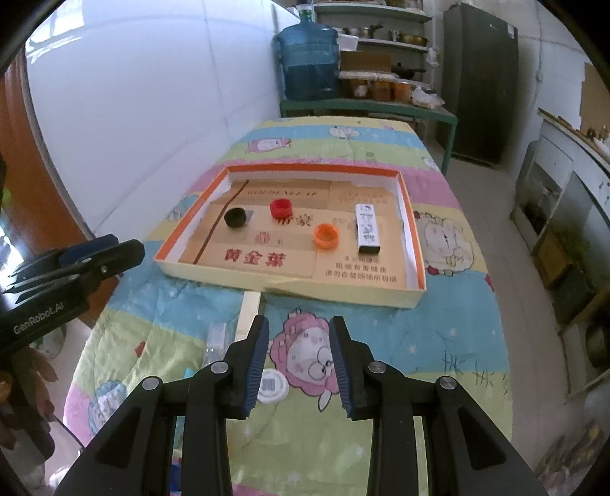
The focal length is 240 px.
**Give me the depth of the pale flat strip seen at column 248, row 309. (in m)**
0.212m

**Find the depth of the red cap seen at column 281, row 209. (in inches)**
12.0in

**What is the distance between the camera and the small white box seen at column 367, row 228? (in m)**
0.272m

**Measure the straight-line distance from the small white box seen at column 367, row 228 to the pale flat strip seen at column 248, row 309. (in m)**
0.165m

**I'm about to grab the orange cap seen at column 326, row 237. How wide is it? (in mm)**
31mm

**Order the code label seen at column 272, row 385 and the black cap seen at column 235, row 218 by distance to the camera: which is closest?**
The code label

